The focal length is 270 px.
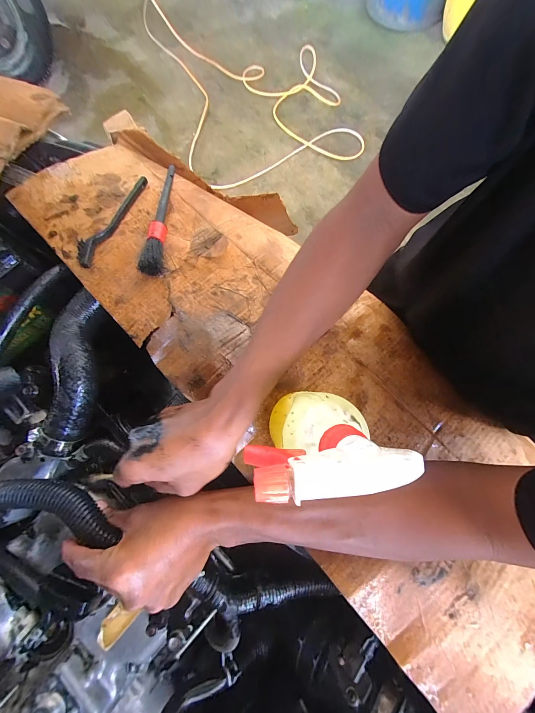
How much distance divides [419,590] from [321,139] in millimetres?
2290

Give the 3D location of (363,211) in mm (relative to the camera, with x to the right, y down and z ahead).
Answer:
(95, -144, 271)

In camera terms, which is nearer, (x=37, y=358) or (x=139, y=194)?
(x=139, y=194)

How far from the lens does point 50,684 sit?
27.3cm

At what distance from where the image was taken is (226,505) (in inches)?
10.90

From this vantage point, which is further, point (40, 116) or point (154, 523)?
point (40, 116)

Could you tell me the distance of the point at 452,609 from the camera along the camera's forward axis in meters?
0.27

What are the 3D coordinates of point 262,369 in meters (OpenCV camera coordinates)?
(-0.005, 0.012, 0.268)

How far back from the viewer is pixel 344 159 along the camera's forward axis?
1.76m

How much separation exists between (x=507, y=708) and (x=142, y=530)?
14.56 inches

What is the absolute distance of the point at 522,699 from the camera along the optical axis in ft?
0.82

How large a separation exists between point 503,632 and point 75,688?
0.43m

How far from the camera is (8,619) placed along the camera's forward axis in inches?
12.31

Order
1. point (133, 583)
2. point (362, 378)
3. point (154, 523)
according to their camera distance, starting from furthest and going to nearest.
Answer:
point (362, 378) → point (154, 523) → point (133, 583)

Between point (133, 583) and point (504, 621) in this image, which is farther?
point (504, 621)

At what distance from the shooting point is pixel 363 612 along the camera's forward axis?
27.0 centimetres

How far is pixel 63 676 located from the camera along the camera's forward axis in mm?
277

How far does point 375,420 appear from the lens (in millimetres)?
329

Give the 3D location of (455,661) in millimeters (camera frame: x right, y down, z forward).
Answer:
(178, 289, 260)

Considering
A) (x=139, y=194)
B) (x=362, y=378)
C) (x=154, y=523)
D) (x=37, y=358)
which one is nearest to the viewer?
(x=154, y=523)

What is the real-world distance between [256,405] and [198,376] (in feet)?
0.31

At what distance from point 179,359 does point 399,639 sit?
362 mm

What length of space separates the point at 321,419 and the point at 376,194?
218 millimetres
